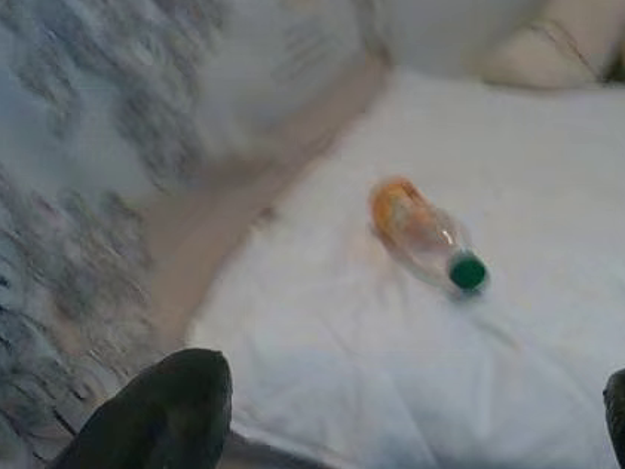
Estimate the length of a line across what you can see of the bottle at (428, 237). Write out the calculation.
Actual size: about 6.0 cm
Edge pixels: (406, 263), (448, 215)
Size in pixels = sqrt((448 - 406)^2 + (263 - 215)^2) = 64 px
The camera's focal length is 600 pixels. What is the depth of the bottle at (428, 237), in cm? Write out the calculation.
Depth = focal length * actual size / size in pixels = 600 * 6.0 / 64 = 56.2 cm
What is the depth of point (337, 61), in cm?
107.9
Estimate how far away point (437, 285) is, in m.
0.554
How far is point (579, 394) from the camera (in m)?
0.452
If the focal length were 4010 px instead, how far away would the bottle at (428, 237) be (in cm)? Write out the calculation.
Depth = focal length * actual size / size in pixels = 4010 * 6.0 / 64 = 375.9 cm
